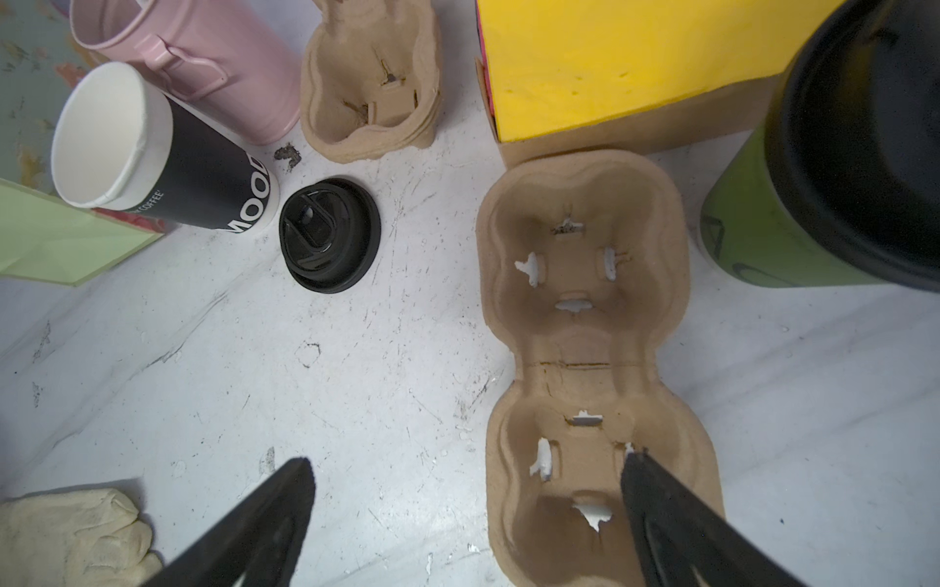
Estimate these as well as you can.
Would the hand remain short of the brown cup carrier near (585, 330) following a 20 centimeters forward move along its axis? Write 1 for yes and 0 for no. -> 0
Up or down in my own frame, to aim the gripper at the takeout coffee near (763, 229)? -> up
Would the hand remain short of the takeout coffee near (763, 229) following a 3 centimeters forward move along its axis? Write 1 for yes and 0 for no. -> 1
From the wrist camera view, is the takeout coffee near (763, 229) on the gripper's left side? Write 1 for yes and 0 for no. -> 0
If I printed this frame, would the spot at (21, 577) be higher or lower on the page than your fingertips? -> lower
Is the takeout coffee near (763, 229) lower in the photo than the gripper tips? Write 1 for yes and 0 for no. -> 0
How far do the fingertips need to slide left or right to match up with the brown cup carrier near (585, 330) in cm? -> 6.6 centimeters right
